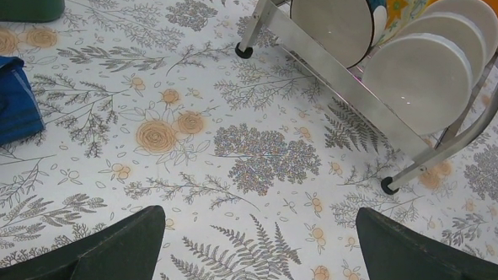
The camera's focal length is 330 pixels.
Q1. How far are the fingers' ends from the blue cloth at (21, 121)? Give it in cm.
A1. About 25.4 cm from the blue cloth at (21, 121).

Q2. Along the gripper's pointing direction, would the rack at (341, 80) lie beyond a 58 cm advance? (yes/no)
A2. No.

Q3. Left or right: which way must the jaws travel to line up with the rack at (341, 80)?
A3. Should be right.

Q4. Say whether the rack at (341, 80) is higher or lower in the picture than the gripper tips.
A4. In the picture, the rack at (341, 80) appears higher than the gripper tips.

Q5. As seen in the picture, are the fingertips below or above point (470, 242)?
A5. In the picture, the fingertips are above point (470, 242).

